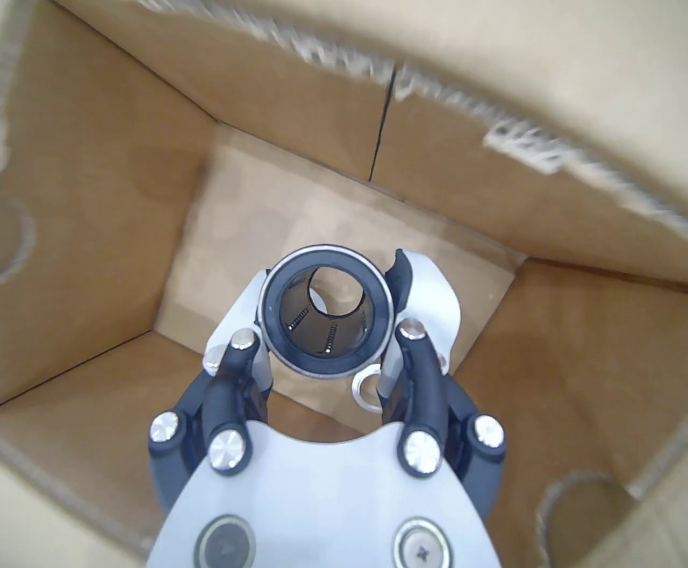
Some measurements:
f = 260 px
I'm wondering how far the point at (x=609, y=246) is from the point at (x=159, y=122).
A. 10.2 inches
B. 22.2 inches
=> A
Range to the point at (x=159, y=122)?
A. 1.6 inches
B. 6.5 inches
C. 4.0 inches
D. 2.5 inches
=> B
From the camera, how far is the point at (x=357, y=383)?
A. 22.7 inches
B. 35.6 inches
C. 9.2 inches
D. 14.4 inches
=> C
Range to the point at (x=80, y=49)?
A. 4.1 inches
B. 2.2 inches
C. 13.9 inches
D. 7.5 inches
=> A
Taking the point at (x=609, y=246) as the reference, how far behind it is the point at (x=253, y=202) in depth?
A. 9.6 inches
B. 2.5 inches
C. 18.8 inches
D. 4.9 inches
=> D
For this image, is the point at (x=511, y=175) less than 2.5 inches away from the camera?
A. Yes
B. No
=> B
